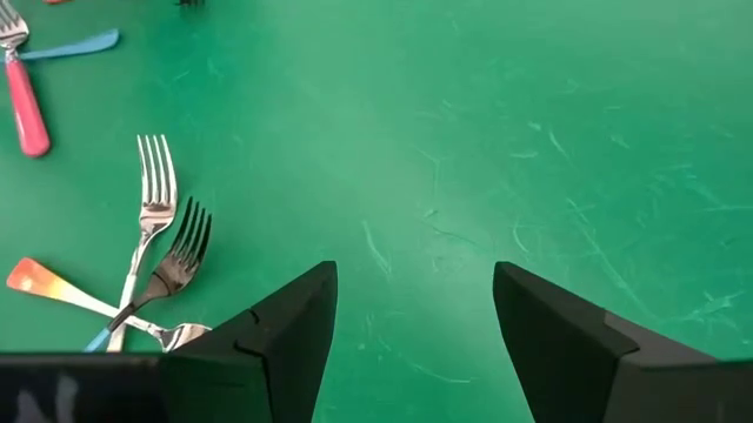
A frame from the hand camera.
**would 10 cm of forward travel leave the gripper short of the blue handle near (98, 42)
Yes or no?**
yes

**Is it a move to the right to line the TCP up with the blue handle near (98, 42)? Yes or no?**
no

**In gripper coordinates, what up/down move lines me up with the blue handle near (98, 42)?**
up by 8.0 cm

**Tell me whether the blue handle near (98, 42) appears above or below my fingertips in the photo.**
above

